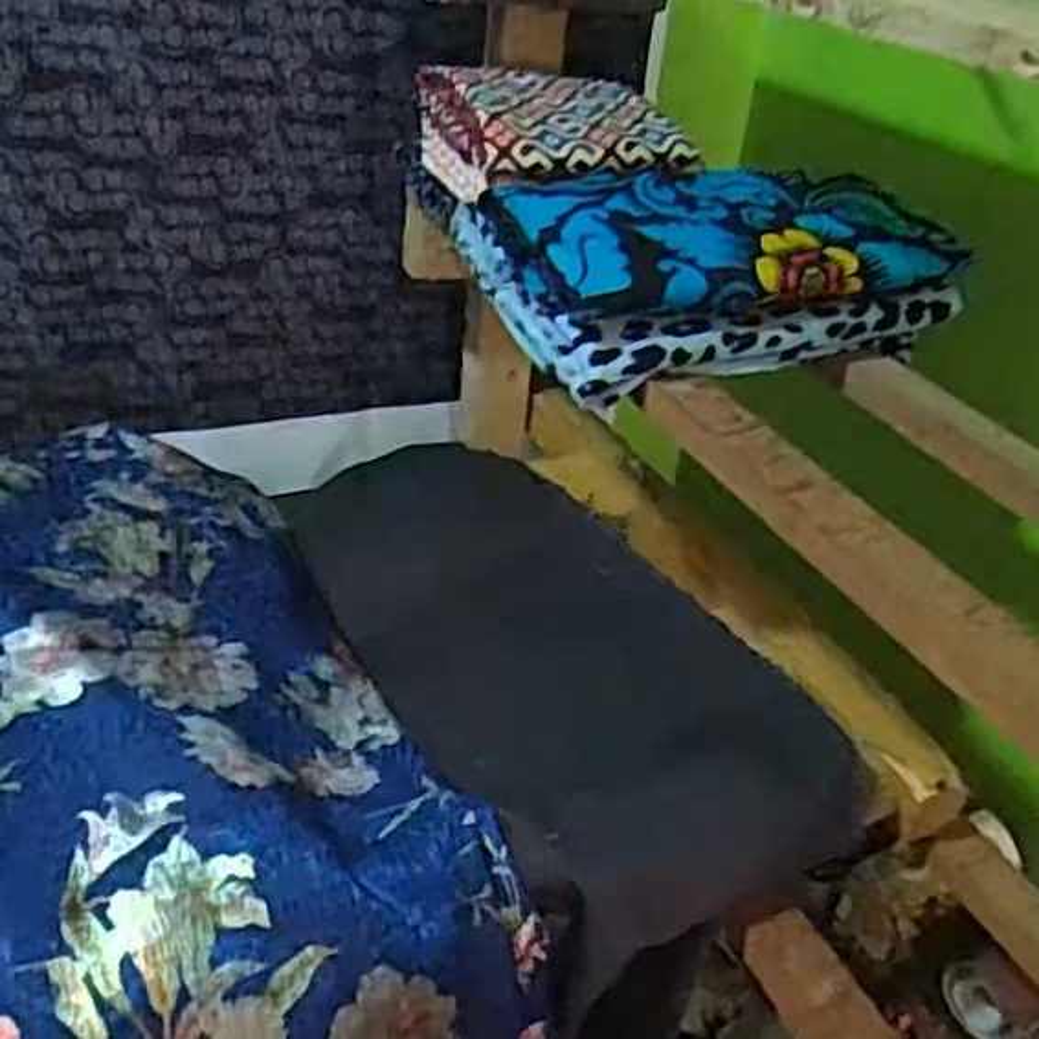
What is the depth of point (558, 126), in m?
0.78
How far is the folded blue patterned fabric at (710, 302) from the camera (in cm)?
71.2
